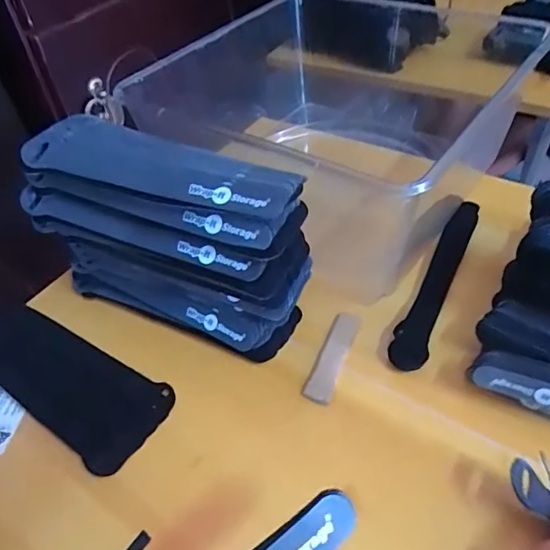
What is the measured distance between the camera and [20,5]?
44.4 centimetres

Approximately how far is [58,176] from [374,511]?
0.317 metres

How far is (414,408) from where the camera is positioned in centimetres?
35.7

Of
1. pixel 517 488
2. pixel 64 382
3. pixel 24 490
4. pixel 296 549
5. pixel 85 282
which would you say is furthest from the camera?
pixel 85 282

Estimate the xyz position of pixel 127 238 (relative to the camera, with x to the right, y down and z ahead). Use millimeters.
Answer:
(-110, -27, 366)

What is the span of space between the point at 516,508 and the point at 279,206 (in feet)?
0.789

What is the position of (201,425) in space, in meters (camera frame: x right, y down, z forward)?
(-0.054, 0.111, 0.363)

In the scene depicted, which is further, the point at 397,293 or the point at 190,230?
the point at 397,293

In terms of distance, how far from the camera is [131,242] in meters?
0.367

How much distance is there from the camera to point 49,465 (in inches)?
13.92

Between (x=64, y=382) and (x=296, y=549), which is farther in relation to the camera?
(x=64, y=382)

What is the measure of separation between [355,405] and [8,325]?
0.319 metres

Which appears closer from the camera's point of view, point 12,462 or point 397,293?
point 12,462

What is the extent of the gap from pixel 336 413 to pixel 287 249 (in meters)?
0.126

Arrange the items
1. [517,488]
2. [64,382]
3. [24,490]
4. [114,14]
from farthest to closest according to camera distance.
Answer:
1. [114,14]
2. [64,382]
3. [24,490]
4. [517,488]

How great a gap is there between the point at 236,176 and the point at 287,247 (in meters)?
0.061

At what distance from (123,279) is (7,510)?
0.627 feet

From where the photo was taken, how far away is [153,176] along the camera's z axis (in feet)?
1.137

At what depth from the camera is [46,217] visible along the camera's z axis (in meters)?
0.383

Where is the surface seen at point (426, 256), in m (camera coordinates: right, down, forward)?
(0.140, -0.017, 0.452)

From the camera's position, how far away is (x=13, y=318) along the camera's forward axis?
1.492 ft

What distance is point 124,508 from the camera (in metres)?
0.325

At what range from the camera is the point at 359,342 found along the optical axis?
15.75 inches
